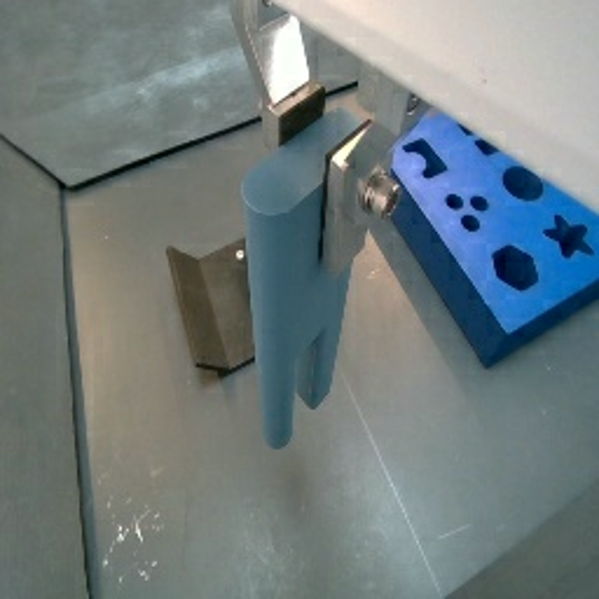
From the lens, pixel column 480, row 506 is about 30.4 cm away.
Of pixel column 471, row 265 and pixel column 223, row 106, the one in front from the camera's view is pixel column 471, row 265.
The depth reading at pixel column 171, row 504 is 31.4 cm.
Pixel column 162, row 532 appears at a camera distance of 30.4 cm.
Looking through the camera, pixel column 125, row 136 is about 50.3 cm away.
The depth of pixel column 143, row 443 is 33.9 cm.
